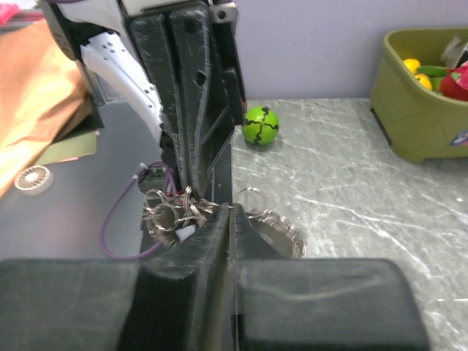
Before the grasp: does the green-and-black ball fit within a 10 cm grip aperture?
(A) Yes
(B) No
(A) Yes
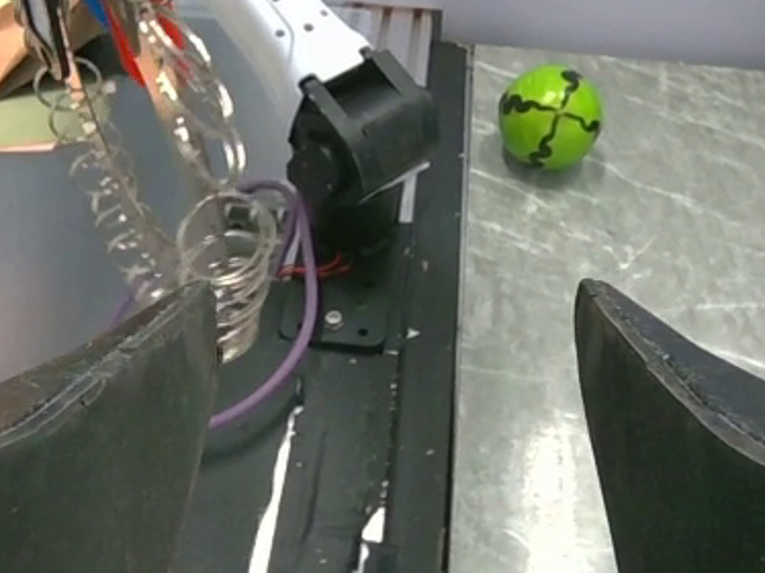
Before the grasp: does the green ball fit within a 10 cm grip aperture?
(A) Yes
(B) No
(A) Yes
